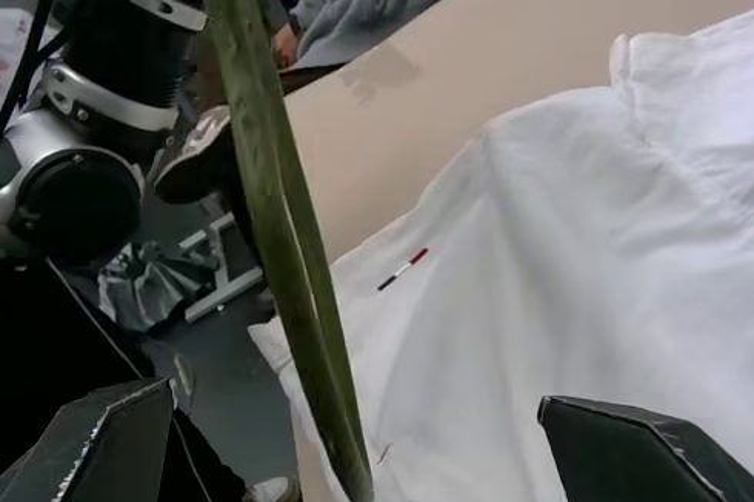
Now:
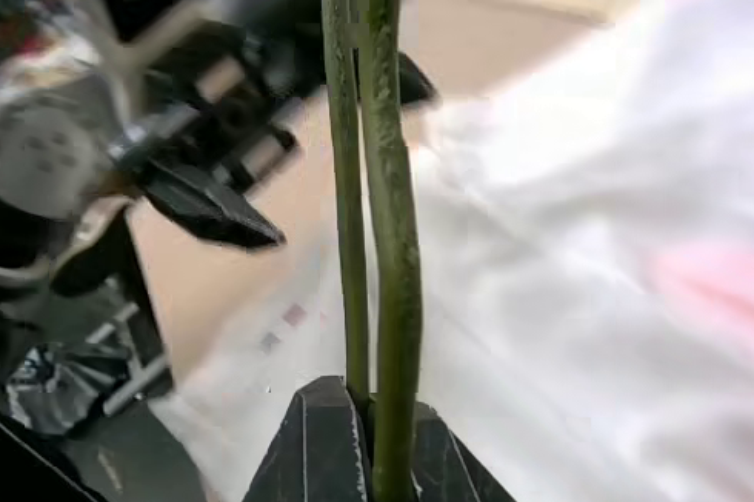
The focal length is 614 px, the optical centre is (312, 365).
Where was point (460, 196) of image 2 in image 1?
[642, 149]
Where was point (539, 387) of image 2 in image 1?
[710, 391]
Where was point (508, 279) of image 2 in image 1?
[690, 256]
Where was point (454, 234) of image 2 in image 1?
[628, 193]
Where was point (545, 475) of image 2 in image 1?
hidden
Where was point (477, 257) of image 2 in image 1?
[653, 225]
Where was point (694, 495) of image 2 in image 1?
out of view
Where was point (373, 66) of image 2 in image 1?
moved
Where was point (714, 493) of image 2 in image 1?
out of view
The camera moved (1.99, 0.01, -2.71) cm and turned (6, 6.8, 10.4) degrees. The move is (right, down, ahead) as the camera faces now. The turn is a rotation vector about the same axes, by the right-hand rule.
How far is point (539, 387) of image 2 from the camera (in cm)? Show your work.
In image 1: (710, 391)
Lens distortion: small
With the camera's turn undone = (710, 391) rotated by (-6, -6.8, -10.4) degrees = (619, 390)
Parallax in x = 619 - 539 = 80 px
Pixels from centre = 619 - 312 = 307 px
Depth = (focal length * move right - pixels from centre * move ahead) / parallax = (614 * 1.99 - 307 * (-2.71)) / 80 = (1221.86 - (-831.97)) / 80 = 2053.83 / 80 = 25.7 cm
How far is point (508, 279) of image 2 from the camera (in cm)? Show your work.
In image 1: (690, 256)
Lens distortion: small
With the camera's turn undone = (690, 256) rotated by (-6, -6.8, -10.4) degrees = (573, 271)
Parallax in x = 573 - 508 = 65 px
Pixels from centre = 573 - 312 = 261 px
Depth = (focal length * move right - pixels from centre * move ahead) / parallax = (614 * 1.99 - 261 * (-2.71)) / 65 = (1221.86 - (-707.31)) / 65 = 1929.17 / 65 = 29.7 cm
